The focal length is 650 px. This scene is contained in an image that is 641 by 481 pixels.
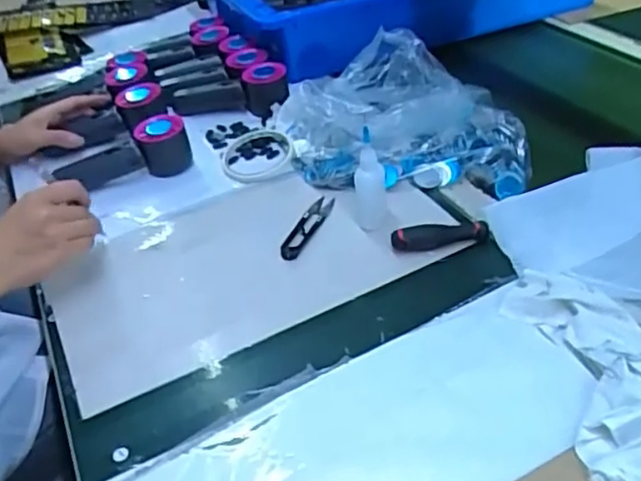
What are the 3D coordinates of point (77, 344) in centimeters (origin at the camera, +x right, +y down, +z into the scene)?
(-20.9, 8.9, 56.5)

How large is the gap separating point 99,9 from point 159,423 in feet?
3.153

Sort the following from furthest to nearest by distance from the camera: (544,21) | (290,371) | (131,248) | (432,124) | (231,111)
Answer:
(544,21), (231,111), (432,124), (131,248), (290,371)

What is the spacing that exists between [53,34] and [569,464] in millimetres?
1112

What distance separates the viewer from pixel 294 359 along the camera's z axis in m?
0.522

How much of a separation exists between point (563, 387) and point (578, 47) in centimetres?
65.6

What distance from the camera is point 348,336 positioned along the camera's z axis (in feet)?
1.760

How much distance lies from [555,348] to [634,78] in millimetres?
537

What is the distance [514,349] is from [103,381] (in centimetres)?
33.0

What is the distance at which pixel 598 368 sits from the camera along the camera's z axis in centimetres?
47.8

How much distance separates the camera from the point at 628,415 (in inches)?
16.81

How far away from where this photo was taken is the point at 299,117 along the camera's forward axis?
777 millimetres

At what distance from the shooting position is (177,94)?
0.884m

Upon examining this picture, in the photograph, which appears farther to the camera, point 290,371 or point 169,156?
point 169,156

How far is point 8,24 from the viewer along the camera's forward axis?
1.212 metres

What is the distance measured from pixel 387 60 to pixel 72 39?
0.648 m

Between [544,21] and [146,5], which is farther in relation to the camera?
[146,5]

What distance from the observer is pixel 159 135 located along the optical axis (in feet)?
2.433

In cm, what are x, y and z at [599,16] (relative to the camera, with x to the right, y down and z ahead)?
(48.3, -38.8, 110.0)

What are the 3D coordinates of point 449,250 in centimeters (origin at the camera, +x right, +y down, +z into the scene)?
(12.3, 0.9, 61.5)

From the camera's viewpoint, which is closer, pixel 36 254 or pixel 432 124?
pixel 36 254

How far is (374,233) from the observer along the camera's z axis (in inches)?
25.30

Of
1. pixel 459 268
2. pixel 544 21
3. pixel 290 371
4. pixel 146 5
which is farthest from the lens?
pixel 146 5
